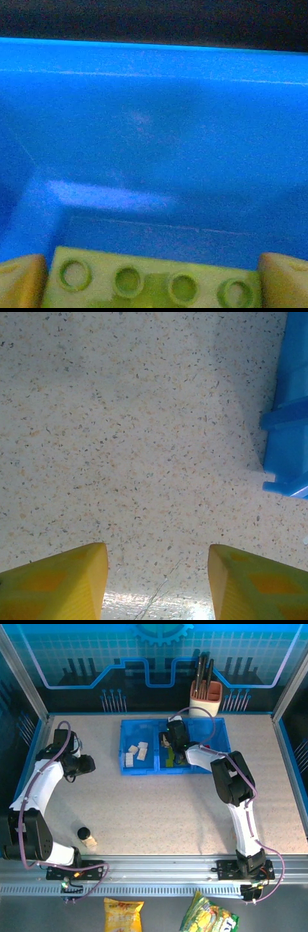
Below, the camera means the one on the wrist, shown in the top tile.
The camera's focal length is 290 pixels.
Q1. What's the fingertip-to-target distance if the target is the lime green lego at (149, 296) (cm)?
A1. 1.2

